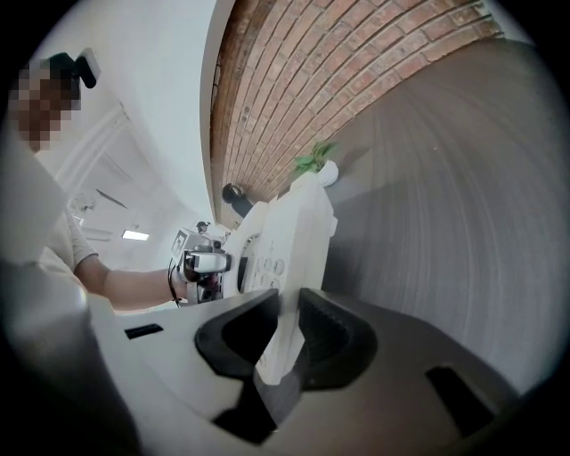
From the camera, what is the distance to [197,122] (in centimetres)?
61.0

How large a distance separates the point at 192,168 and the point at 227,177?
399 millimetres

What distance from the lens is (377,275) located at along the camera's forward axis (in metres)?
0.11

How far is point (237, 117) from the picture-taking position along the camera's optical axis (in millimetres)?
652

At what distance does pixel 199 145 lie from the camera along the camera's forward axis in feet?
2.68

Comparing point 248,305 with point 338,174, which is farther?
point 338,174

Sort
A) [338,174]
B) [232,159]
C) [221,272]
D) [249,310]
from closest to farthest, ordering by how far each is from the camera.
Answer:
[249,310]
[221,272]
[338,174]
[232,159]

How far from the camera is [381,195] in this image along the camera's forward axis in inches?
6.10

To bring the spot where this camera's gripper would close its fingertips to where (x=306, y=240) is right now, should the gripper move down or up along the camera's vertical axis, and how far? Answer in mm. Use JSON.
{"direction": "up", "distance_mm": 39}

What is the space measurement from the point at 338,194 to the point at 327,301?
0.698 feet

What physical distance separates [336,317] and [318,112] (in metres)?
0.70

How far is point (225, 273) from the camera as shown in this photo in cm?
18.3

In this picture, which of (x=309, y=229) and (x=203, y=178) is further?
(x=203, y=178)

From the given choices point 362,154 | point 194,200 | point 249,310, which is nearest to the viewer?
point 249,310

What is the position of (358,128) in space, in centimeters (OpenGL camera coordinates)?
(22.1, 30.3, -33.9)

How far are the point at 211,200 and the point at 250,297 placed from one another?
2.47 metres

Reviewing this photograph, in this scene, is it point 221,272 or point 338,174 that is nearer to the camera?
point 221,272

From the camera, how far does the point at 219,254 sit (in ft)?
0.57

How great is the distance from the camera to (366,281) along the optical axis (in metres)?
0.12

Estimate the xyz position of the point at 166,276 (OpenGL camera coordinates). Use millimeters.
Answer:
(-282, -119, -239)

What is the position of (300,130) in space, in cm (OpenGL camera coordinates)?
(6.6, 48.3, -60.0)

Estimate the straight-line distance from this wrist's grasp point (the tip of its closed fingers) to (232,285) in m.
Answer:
0.09

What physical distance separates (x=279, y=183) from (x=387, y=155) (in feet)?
3.17

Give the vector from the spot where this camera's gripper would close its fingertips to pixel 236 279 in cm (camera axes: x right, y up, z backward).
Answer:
(-6.0, -1.8, -5.7)

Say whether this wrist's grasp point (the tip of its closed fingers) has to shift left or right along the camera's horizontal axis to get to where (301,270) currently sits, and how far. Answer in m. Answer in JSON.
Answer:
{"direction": "right", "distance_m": 0.019}

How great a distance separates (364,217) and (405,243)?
0.223ft

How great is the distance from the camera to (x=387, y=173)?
0.16 m
